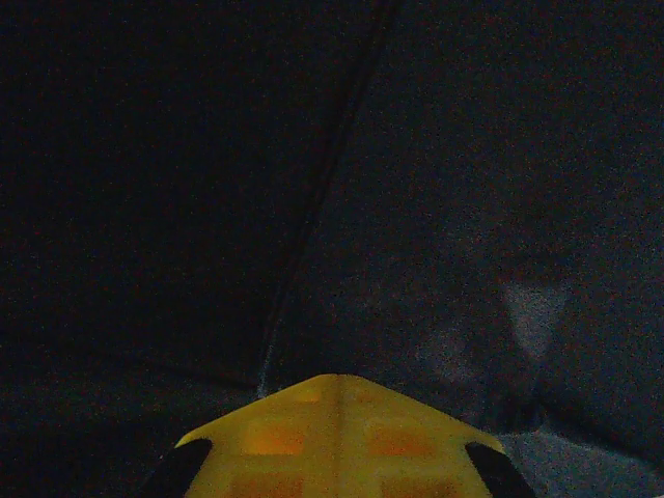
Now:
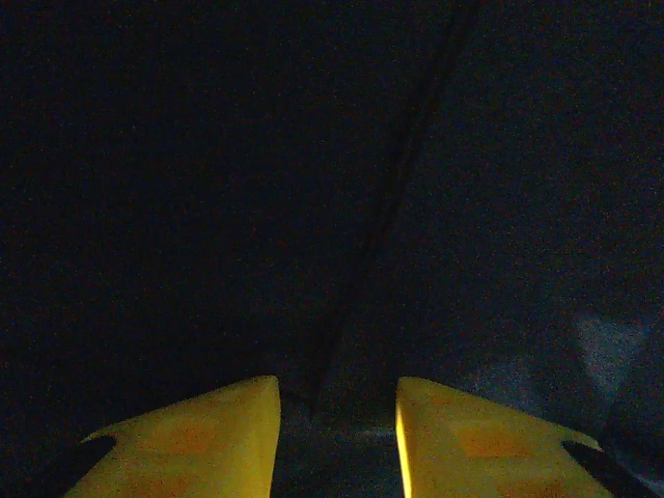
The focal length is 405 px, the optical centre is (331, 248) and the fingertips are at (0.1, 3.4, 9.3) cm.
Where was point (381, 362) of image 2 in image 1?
[320, 340]
